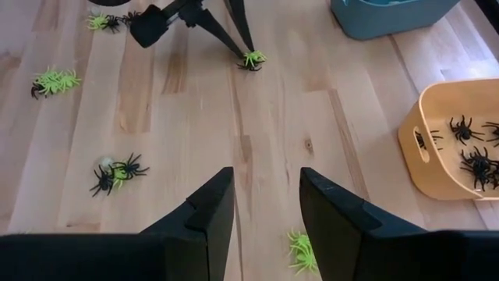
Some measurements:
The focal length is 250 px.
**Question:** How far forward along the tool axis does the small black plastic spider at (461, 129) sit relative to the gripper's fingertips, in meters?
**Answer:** Something like 0.156 meters.

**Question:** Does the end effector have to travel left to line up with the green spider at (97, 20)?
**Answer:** Yep

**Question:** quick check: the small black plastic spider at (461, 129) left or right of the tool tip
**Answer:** Pretty sure it's right.

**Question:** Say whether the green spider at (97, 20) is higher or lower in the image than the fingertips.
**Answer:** In the image, the green spider at (97, 20) appears higher than the fingertips.

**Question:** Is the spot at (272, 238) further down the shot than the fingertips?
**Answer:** Yep.

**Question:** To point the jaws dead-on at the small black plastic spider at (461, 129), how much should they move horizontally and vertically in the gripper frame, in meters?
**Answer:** Move 0.216 meters right and 0.029 meters down.

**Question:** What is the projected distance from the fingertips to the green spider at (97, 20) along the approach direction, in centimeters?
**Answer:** About 29.6 centimeters along the axis.

